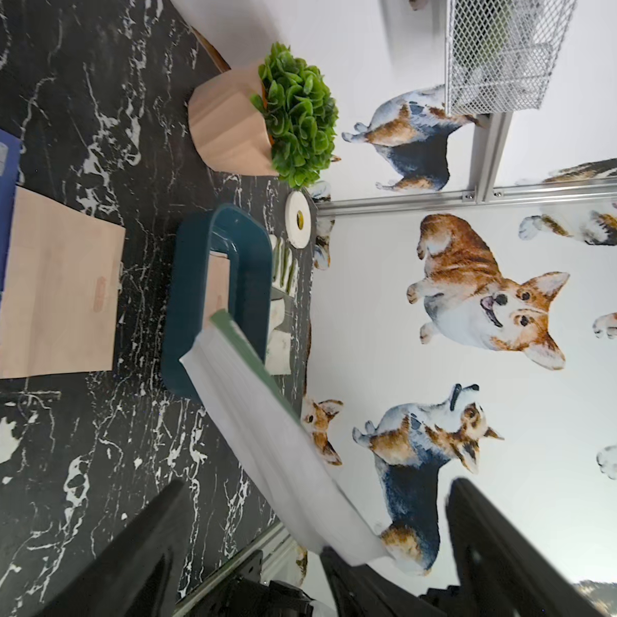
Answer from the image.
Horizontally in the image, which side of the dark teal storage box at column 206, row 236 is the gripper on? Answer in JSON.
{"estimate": "right"}
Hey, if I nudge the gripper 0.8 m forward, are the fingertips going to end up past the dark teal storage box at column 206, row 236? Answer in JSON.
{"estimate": true}
